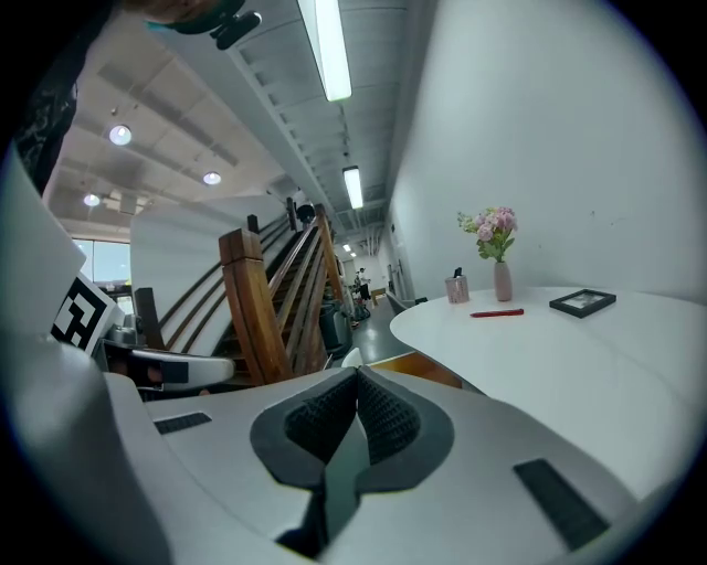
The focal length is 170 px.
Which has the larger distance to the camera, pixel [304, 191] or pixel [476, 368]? Pixel [304, 191].
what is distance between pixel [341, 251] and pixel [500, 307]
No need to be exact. 15ft.
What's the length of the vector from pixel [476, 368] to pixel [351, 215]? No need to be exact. 13ft.
